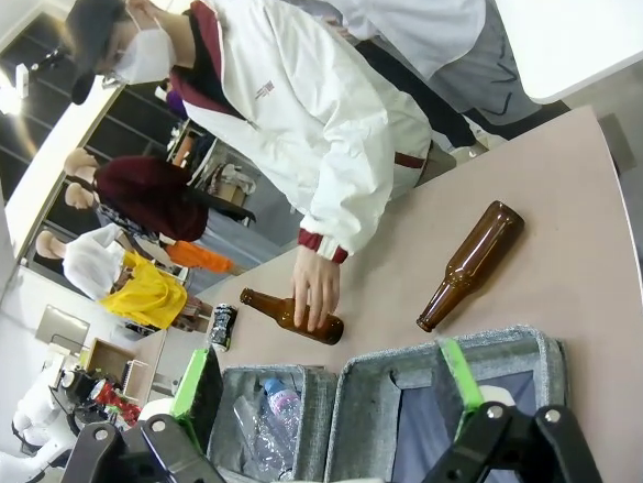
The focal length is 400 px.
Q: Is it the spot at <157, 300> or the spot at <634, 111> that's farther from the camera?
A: spot at <157, 300>
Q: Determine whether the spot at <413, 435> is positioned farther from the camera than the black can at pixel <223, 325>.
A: no
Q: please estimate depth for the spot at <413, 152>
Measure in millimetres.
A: 811
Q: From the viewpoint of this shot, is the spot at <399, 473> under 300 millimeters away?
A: no
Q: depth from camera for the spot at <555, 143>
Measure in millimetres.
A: 491
